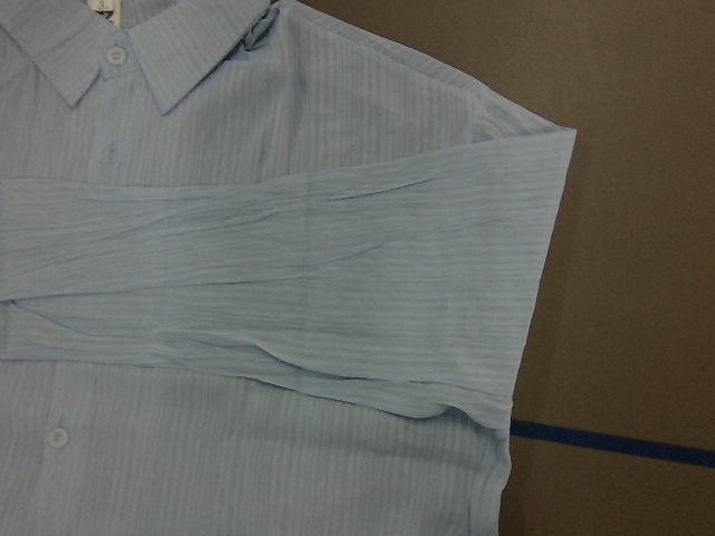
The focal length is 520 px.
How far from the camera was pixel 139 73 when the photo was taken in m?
0.349

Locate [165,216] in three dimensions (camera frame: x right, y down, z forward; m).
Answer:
(-0.127, -0.033, 0.339)

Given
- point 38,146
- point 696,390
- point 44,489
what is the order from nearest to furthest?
point 696,390
point 44,489
point 38,146

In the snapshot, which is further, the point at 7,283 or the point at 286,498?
the point at 7,283

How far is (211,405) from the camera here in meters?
0.323

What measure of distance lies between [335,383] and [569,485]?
5.95 inches

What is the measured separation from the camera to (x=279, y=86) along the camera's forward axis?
0.340 metres

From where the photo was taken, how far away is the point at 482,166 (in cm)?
32.2

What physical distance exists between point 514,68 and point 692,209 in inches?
5.48

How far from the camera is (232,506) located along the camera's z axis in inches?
12.45

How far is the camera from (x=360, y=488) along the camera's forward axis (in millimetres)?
311

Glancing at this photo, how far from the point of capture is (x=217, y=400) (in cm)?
32.3

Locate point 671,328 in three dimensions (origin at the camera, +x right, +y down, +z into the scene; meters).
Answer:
(0.187, 0.037, 0.309)

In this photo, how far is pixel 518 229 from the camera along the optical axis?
12.30 inches

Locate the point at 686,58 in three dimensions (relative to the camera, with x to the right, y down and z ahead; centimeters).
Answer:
(20.5, -13.0, 32.1)

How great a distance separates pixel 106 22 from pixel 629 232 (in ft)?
1.217

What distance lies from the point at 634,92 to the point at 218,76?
267mm

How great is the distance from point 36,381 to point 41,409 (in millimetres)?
18

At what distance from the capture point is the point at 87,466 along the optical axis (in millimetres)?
327

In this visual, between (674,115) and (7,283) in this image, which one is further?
(7,283)

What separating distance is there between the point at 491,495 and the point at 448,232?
158 millimetres

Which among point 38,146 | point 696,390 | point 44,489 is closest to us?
point 696,390

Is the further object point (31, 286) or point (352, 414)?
point (31, 286)
